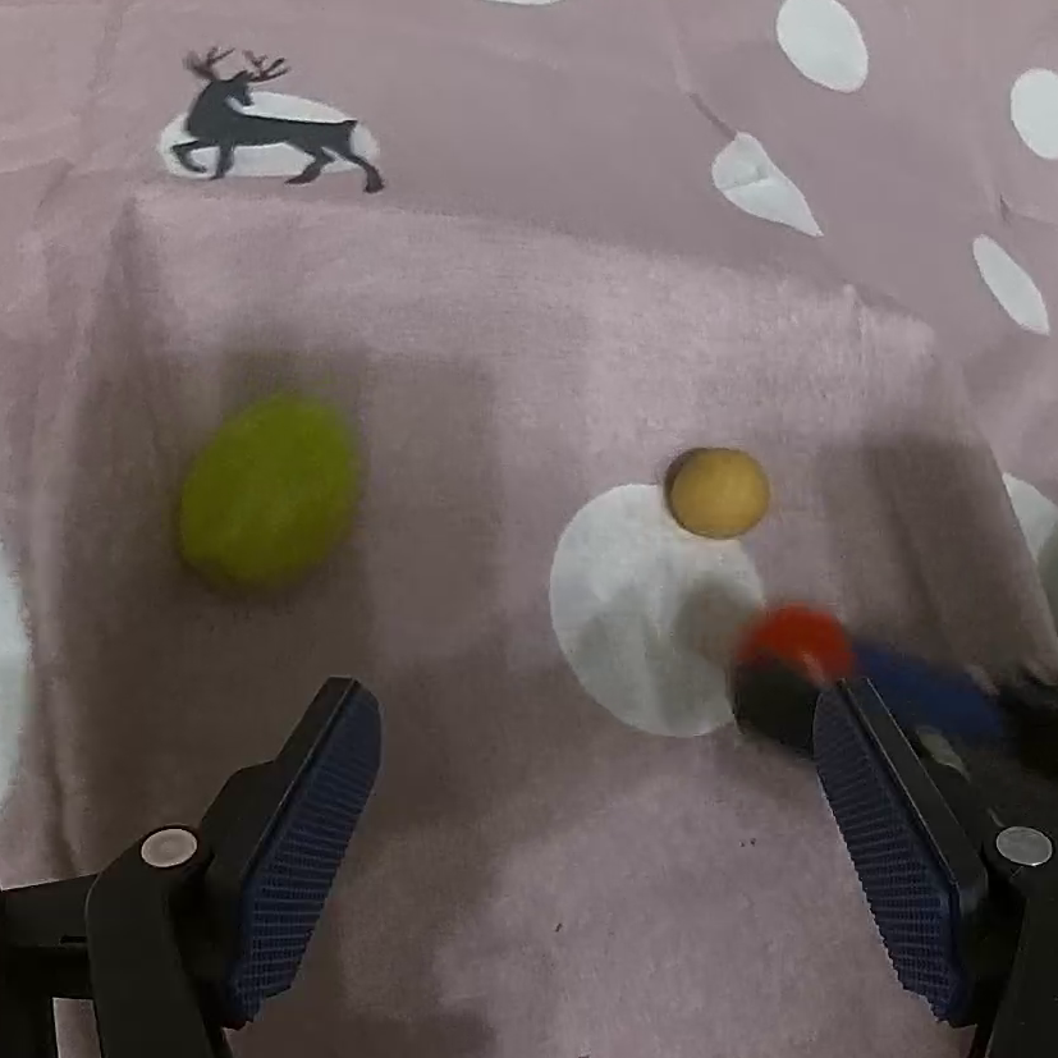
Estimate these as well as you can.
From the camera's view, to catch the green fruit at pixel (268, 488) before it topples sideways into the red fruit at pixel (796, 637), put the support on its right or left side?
right
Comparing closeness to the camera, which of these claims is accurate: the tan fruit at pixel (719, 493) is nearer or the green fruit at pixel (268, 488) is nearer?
the green fruit is nearer
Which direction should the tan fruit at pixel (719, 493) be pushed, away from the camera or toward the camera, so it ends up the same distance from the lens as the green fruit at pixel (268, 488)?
toward the camera
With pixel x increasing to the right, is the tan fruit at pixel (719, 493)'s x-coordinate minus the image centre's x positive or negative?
positive
